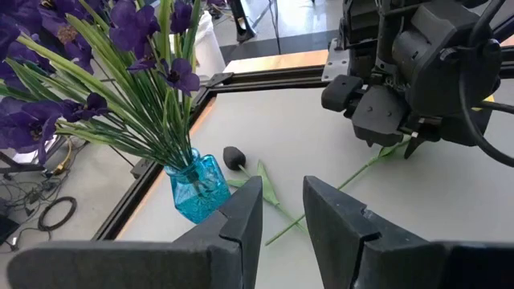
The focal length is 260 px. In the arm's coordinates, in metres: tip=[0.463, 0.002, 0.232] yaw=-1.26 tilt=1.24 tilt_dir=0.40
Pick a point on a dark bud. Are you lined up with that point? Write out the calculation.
Dark bud: pixel (234, 156)
Spot straight below the gripper: below the picture
Offset right in the picture: about -0.106 m
Offset up in the picture: about 0.255 m
Picture right, in the arm's axes = (cos(yaw), sin(yaw)) = (cos(-1.26), sin(-1.26)) = (0.306, -0.952)
Picture up, in the arm's axes = (-sin(yaw), cos(yaw)) = (0.952, 0.306)
Move = offset right * picture right + offset up * picture up = -0.106 * (0.306, -0.952) + 0.255 * (0.952, 0.306) = (0.210, 0.179) m
Goal = tip + move = (0.463, 0.002) + (0.210, 0.179) = (0.673, 0.181) m
Distance to move = sqrt(0.210^2 + 0.179^2) = 0.276 m
Lined up (within 0.02 m)? 0.276 >= 0.02, so no
